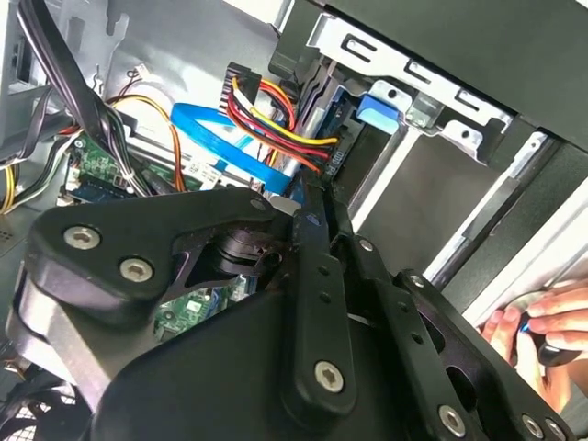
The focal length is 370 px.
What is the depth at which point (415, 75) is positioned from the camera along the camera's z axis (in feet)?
0.422

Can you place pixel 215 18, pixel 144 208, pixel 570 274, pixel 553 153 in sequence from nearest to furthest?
pixel 144 208 → pixel 553 153 → pixel 215 18 → pixel 570 274

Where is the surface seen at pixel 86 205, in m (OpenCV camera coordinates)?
(-0.043, -0.003, 0.076)

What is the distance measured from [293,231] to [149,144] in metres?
0.235

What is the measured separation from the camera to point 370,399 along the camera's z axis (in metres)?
0.071

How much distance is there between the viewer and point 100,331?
6.5 centimetres

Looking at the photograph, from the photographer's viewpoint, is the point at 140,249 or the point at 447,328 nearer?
the point at 140,249

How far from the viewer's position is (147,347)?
0.222 feet

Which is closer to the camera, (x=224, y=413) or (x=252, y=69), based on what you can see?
(x=224, y=413)

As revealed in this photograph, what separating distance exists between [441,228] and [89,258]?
6.60 inches

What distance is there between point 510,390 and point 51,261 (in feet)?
0.336

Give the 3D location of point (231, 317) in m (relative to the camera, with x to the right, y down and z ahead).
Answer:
(-0.012, 0.020, 0.074)

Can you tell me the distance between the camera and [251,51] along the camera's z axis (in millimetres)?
278

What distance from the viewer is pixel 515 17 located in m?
0.117

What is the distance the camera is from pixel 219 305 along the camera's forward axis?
1.119 ft

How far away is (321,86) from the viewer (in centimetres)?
19.2

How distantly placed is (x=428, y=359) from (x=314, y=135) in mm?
108

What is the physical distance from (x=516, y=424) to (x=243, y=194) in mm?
88

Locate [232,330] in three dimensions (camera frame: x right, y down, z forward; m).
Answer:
(-0.012, 0.022, 0.072)

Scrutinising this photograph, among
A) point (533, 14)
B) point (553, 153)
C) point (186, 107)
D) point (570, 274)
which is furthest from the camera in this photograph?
point (570, 274)

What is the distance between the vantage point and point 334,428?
61mm

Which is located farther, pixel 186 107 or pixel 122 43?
pixel 122 43

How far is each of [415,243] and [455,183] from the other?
0.043m
